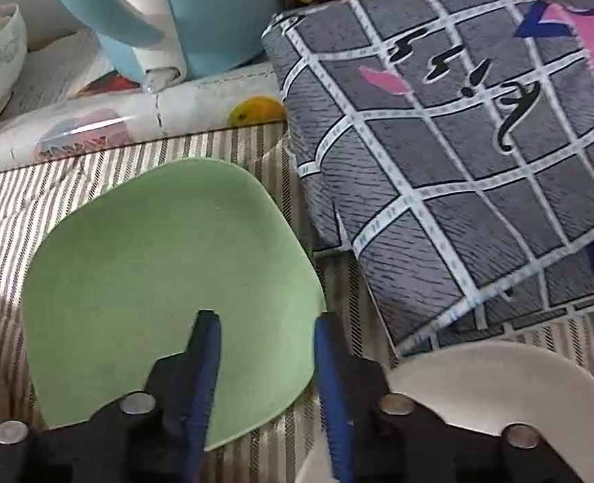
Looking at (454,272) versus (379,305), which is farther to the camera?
(379,305)

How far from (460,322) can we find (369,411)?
0.107 m

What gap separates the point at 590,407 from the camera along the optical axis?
0.112 meters

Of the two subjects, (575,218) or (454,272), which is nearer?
(454,272)

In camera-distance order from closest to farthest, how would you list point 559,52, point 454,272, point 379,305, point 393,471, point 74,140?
point 393,471 → point 454,272 → point 379,305 → point 559,52 → point 74,140

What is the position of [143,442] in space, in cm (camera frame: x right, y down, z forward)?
(-2.9, 4.0, 7.2)

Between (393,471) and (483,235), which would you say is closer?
(393,471)

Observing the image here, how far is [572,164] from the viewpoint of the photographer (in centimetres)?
17.6

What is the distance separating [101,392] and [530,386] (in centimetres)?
17.9

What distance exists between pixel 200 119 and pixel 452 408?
0.201m

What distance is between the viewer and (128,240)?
21.0 cm

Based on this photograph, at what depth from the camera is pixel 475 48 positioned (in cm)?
18.4

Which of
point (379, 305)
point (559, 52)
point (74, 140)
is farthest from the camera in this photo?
point (74, 140)

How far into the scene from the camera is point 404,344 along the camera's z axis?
141 millimetres

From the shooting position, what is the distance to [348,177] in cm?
16.0

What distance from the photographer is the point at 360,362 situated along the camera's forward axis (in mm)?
97

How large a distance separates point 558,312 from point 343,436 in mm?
156

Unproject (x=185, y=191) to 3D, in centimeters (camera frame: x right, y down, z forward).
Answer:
(-5.7, -2.6, 21.2)

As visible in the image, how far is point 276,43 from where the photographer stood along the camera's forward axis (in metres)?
0.198

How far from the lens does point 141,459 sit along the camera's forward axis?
0.068 meters

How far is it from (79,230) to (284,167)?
0.119 metres

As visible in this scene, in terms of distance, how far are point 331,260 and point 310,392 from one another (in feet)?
0.213

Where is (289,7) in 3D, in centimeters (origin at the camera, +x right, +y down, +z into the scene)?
(-0.3, -16.9, 27.3)
